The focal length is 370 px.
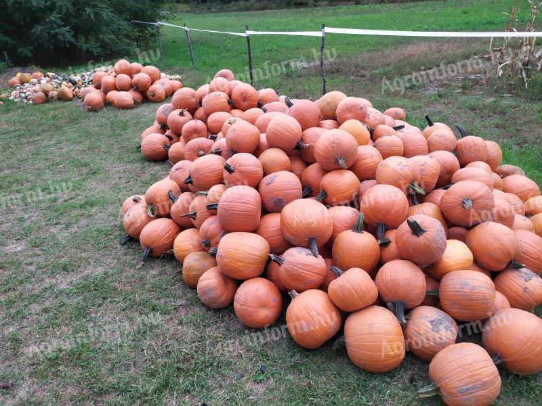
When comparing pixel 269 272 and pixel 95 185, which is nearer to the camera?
pixel 269 272

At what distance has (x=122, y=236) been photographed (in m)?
3.99

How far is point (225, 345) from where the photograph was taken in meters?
2.64

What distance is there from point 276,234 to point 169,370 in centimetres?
127

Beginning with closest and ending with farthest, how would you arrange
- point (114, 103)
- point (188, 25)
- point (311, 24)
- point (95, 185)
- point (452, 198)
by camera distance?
point (452, 198) → point (95, 185) → point (114, 103) → point (311, 24) → point (188, 25)

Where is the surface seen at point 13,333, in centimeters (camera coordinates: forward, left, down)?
(281, 197, 100)

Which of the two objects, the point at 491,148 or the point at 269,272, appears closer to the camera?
the point at 269,272

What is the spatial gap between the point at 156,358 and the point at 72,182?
3.69 metres

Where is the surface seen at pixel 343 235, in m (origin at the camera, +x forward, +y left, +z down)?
(2.81, -0.55, 0.25)

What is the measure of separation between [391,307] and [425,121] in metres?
4.84

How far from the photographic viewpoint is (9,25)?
1284 centimetres

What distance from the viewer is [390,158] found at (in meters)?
3.24

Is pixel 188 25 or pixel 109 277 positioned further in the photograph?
pixel 188 25

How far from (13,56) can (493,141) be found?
51.1ft

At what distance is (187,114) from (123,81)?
4.86 meters

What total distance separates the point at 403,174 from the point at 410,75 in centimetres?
706

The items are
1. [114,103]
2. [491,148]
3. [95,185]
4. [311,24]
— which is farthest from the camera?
[311,24]

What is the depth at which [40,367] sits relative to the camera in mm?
2516

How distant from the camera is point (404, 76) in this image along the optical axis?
29.7 ft

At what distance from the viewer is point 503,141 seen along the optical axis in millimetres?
5582

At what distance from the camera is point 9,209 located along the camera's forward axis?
465cm

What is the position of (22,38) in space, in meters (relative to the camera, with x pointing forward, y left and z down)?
(13.09, 8.85, -5.84)

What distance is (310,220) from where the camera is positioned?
2773 mm
